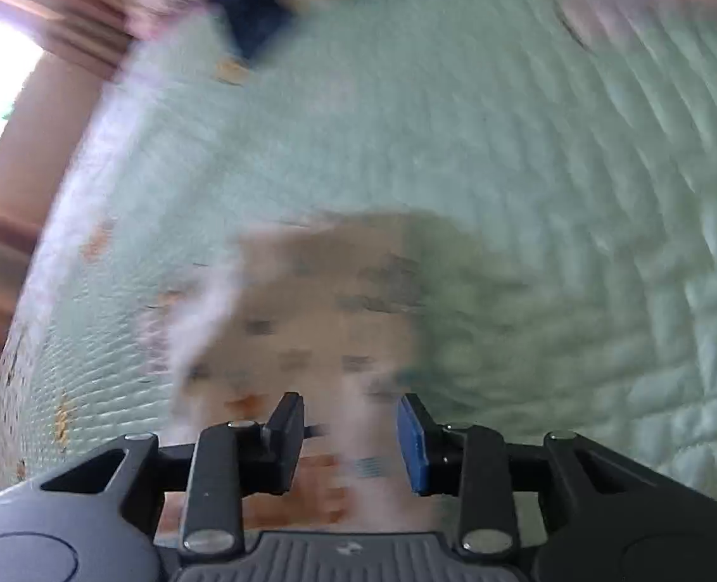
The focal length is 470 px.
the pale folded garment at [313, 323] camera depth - 19.8 cm
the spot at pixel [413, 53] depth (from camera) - 25.4 cm
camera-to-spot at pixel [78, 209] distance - 87.2 cm
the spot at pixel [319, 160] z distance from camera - 28.3 cm
